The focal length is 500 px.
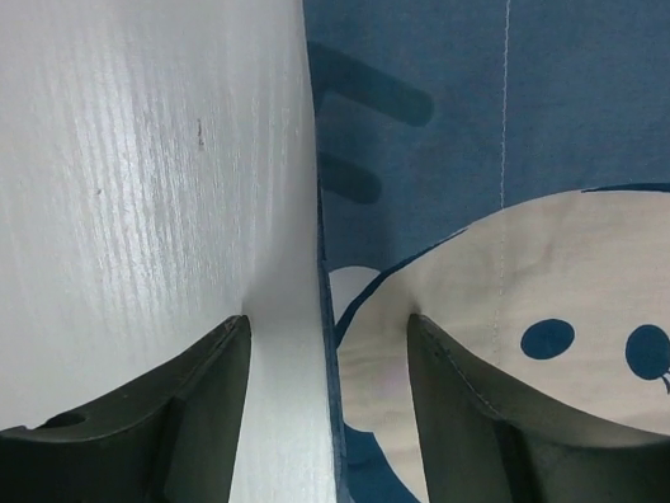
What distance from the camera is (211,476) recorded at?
0.101 meters

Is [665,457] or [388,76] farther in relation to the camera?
[388,76]

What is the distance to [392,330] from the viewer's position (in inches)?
5.76

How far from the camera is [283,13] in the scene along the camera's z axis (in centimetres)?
11.4

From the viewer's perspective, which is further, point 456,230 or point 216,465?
point 456,230

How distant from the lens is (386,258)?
13.7 centimetres

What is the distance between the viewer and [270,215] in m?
0.133

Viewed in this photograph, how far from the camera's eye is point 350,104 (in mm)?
121

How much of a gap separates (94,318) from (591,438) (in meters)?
0.134

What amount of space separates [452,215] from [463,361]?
4.4cm

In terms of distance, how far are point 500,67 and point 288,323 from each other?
8.7cm

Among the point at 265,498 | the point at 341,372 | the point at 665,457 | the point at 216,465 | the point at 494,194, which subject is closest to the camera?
the point at 665,457

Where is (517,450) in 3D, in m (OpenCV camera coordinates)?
(0.023, 0.025, 0.061)

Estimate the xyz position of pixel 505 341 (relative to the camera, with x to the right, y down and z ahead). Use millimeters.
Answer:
(51, 27, 147)

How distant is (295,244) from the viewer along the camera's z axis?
136 millimetres

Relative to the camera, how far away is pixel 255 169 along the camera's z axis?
0.128m

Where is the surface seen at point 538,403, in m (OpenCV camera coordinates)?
(0.033, 0.025, 0.081)

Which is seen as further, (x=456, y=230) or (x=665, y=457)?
(x=456, y=230)

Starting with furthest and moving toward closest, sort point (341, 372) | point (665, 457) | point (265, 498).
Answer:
point (265, 498) → point (341, 372) → point (665, 457)

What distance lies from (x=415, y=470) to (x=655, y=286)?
95 millimetres

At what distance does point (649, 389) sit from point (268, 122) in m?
0.140

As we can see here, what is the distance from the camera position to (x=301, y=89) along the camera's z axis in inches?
4.73
